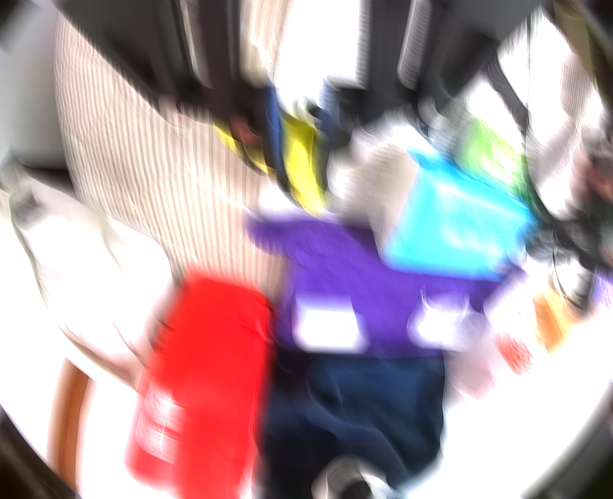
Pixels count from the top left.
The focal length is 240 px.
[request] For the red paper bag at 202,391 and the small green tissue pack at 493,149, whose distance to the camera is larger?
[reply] red paper bag
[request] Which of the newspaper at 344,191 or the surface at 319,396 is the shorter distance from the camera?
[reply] newspaper at 344,191
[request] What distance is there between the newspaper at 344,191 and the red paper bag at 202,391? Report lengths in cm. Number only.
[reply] 23.9
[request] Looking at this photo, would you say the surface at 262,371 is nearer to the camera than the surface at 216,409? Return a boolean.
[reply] false
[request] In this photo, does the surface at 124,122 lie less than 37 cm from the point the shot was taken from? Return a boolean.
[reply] true
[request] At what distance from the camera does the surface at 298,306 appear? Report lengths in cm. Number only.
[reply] 30.3
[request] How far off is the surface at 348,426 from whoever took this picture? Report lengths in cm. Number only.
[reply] 26.2
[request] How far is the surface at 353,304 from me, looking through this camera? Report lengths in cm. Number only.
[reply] 31.5
